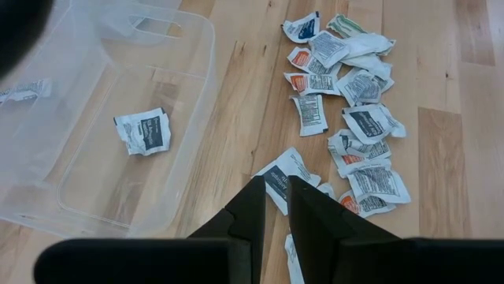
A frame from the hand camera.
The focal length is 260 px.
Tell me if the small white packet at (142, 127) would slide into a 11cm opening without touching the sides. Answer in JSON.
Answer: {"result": true}
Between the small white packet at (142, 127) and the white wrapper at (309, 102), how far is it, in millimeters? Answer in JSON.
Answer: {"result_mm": 177}
